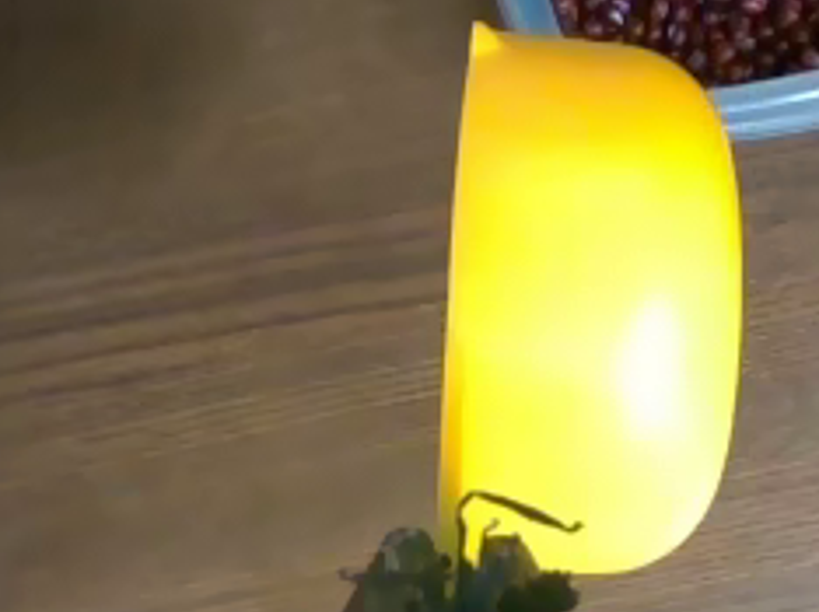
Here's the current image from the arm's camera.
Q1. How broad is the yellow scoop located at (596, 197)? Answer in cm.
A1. Roughly 2.6 cm

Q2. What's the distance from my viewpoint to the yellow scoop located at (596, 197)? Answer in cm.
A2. Roughly 10.0 cm

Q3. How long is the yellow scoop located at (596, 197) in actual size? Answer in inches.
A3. Roughly 2.0 in

